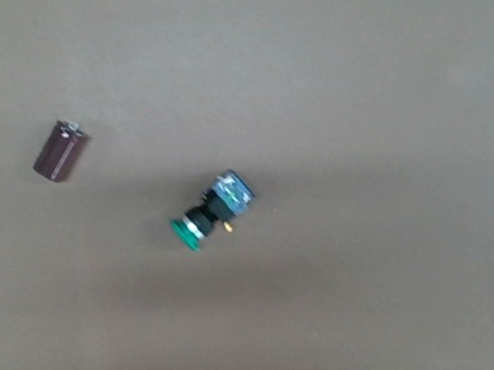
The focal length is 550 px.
I'm about to grab the maroon cylinder at (58, 151). How wide is it (centimeters)? Answer in JSON.
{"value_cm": 3.3}

Tell me how far it is between the maroon cylinder at (58, 151) and the green-capped button at (209, 210). In centimeters, please. Answer in JSON.
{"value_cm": 14.8}

how long is the maroon cylinder at (58, 151)
In centimeters, please. Answer in JSON.
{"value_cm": 5.6}

Can you tell how far the maroon cylinder at (58, 151) is from the camera (centimeters)? Answer in JSON.
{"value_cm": 49.7}

What's the camera depth reading for the green-capped button at (209, 210) (centimeters)? Answer in JSON.
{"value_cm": 50.7}

